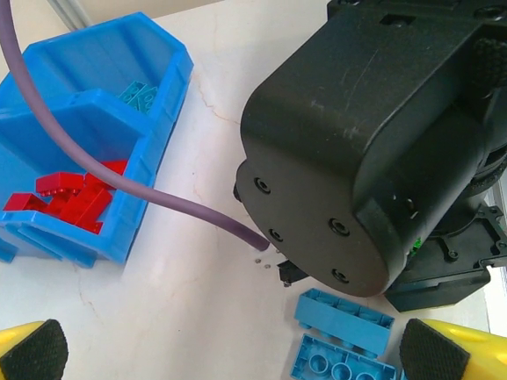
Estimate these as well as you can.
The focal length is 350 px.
- From this vantage point, how far off is the light blue lego seen at (363, 328)?
- 230 mm
- length the light blue lego seen at (363, 328) please
- 63 mm
- How far does the red lego seen at (19, 201) lie from the point of view of this shot?
- 444 mm
- Straight-line distance, the light blue lego seen at (363, 328) to the blue bin seen at (83, 68)?
- 512 mm
